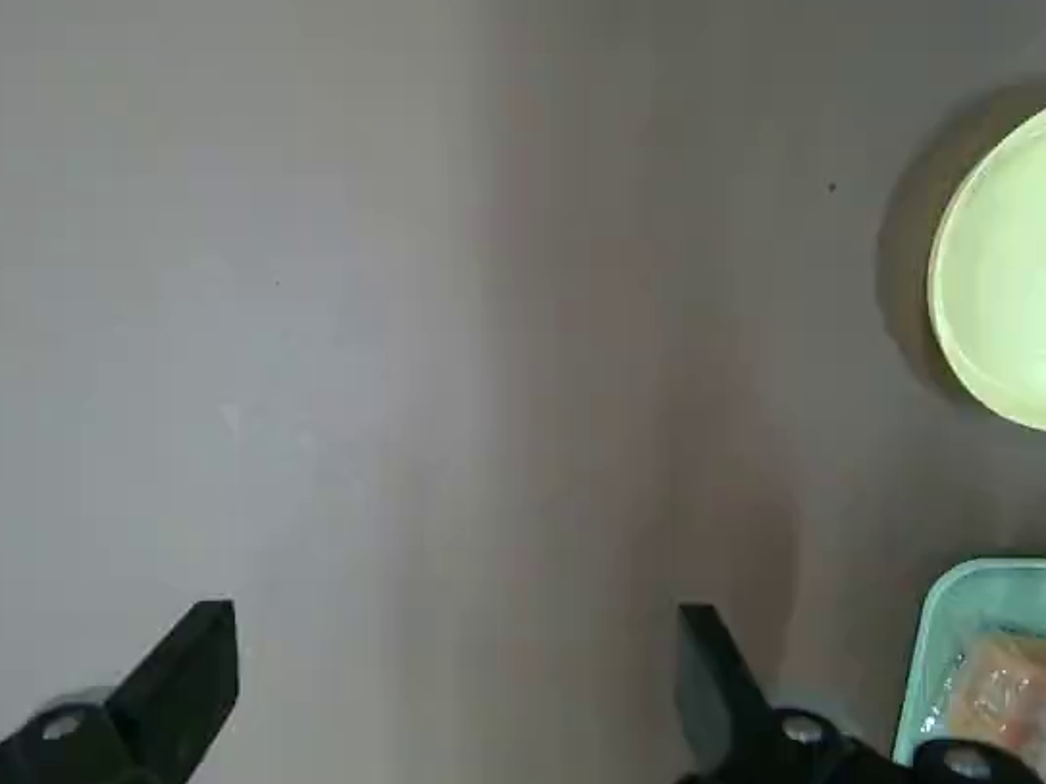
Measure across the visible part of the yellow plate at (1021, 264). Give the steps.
Actual span ≈ 16.3 cm
Opposite edges: (1020, 126), (1020, 422)
Apparent span = 422 − 126 = 296 px
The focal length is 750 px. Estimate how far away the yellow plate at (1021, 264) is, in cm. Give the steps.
Depth = focal length × actual span ÷ apparent span = 750 × 16.3 ÷ 296 = 41.3 cm
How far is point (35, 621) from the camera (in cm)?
44.5
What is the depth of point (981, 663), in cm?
45.6
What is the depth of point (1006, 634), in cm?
46.3
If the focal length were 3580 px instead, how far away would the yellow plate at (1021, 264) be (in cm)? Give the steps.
Depth = focal length × actual span ÷ apparent span = 3580 × 16.3 ÷ 296 = 197.1 cm
